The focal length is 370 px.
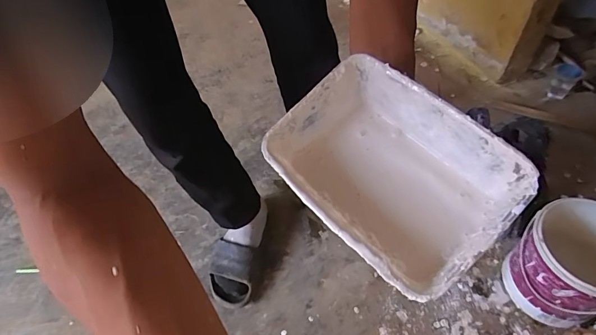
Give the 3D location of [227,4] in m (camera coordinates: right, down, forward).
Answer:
(-0.288, -0.663, 1.509)

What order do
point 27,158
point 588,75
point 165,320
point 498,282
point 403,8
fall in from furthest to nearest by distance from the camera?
1. point 588,75
2. point 498,282
3. point 403,8
4. point 27,158
5. point 165,320

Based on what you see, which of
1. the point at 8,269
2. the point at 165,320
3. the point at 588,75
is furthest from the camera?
the point at 588,75

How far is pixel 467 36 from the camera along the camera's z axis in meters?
1.135

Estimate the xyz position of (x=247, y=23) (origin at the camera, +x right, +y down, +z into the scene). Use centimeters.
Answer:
(-19.0, -54.4, 140.8)

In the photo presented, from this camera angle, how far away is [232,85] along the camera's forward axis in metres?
1.221

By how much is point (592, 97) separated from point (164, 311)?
1232mm

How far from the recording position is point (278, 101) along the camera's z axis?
1.162 m

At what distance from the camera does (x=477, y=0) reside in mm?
1050

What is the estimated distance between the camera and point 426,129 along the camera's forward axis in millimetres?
300

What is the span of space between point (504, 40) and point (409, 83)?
2.949ft

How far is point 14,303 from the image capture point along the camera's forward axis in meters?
0.839

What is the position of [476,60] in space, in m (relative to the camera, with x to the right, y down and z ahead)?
(0.546, -0.329, 1.141)

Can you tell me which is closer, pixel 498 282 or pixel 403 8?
pixel 403 8

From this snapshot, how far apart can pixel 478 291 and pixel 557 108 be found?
0.626 meters

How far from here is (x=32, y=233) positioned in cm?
26.7

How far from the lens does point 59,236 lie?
0.259 m

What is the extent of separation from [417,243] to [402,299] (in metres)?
0.546

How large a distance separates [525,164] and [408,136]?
0.097 m

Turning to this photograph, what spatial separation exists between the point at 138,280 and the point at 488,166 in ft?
0.855

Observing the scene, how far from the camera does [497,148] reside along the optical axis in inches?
10.00

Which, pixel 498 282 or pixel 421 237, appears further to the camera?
pixel 498 282
